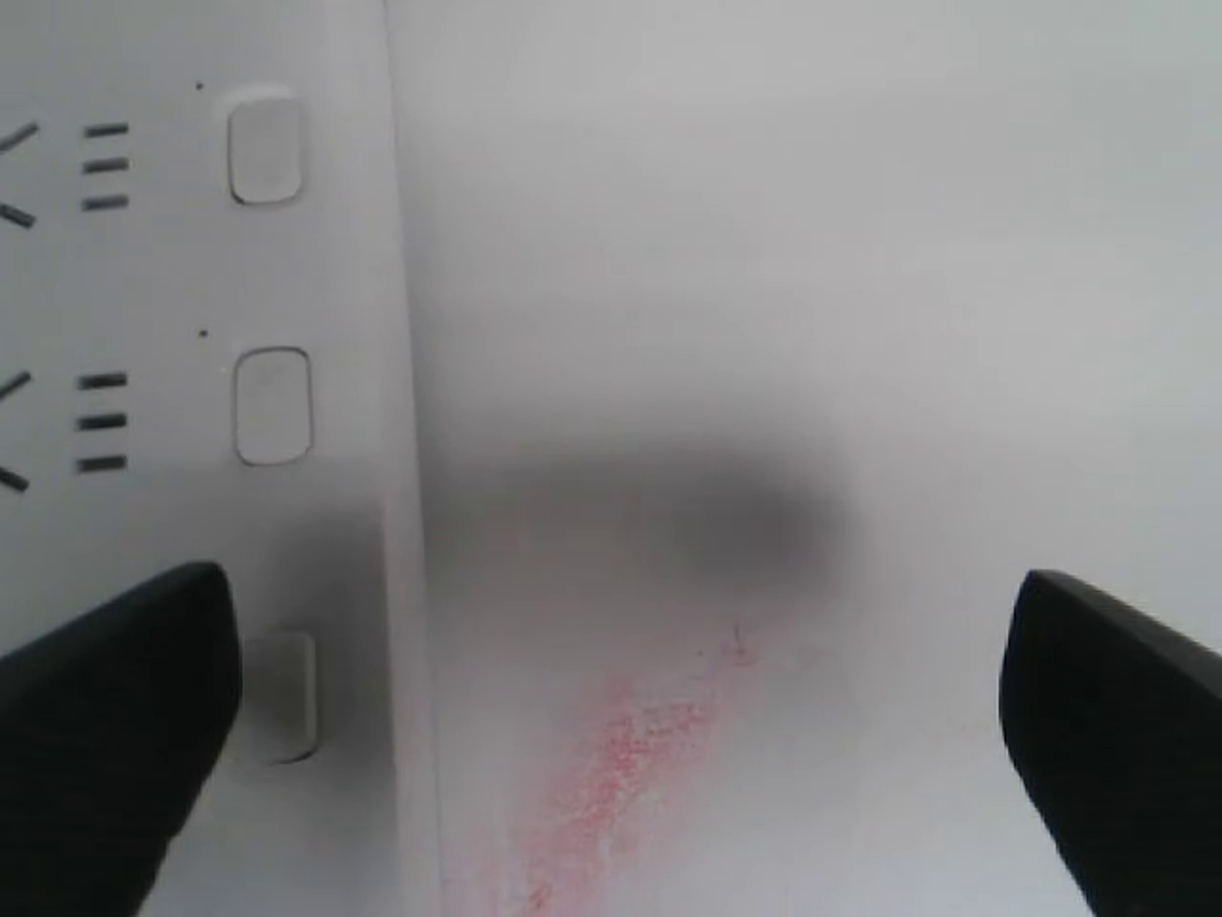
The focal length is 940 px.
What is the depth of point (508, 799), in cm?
15.5
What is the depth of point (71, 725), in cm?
8.8
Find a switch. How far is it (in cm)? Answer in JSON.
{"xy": [289, 698], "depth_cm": 13.2}
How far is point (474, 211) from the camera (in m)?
0.18
